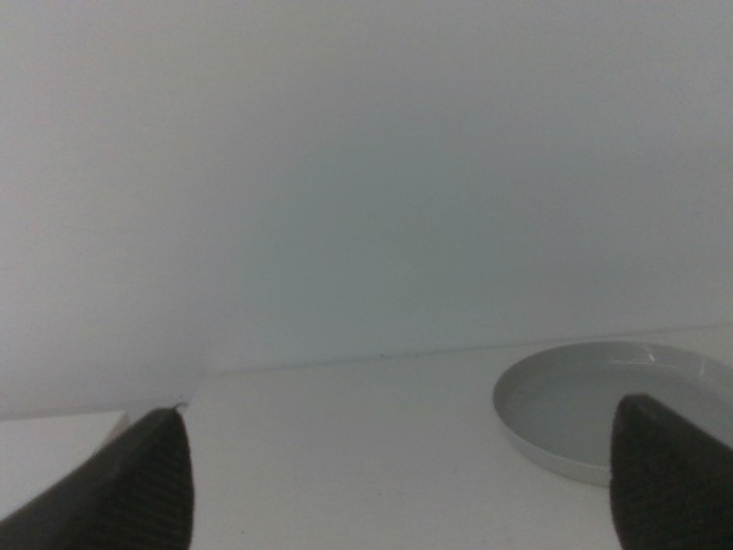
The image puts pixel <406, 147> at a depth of 0.595 m.
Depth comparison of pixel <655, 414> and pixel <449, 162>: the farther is pixel <449, 162>.
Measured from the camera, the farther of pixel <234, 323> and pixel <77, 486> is pixel <234, 323>.
